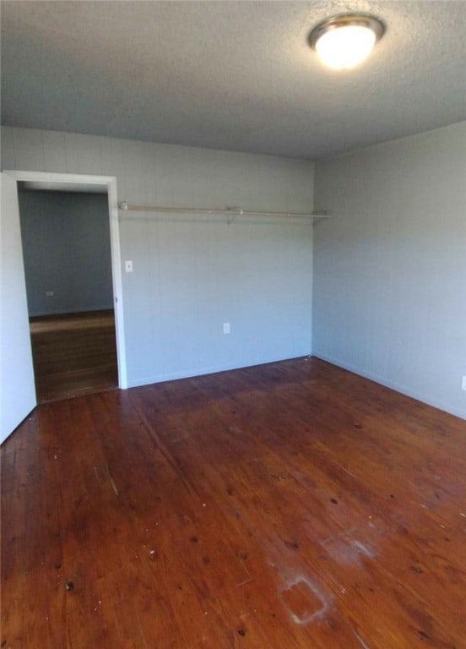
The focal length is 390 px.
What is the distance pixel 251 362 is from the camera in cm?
471

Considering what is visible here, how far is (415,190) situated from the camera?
137 inches

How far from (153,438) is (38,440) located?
0.89m

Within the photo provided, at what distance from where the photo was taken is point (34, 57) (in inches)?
79.0

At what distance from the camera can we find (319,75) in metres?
2.20

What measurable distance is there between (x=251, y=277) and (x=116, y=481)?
274cm

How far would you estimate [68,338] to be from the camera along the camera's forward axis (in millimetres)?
6129

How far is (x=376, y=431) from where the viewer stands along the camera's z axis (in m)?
3.08

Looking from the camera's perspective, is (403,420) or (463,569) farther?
(403,420)

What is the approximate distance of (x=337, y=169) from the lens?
4352 millimetres

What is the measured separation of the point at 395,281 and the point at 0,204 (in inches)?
137

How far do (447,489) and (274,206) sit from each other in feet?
10.9

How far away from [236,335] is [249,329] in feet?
0.61

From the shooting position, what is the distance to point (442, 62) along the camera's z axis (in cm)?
205

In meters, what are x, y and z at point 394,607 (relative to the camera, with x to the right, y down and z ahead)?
(0.66, 1.16, 1.58)

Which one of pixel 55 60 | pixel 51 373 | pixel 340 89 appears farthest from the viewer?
pixel 51 373

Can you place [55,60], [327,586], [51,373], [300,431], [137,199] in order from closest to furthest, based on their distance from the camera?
1. [327,586]
2. [55,60]
3. [300,431]
4. [137,199]
5. [51,373]

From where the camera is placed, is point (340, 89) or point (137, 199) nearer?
point (340, 89)

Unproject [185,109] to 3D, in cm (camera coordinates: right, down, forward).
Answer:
(-34, -154, 277)

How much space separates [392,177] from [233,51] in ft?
7.61

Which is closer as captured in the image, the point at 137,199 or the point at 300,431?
the point at 300,431

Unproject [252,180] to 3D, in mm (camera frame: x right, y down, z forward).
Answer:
(223, -1616, 4324)

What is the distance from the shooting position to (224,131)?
3.33m
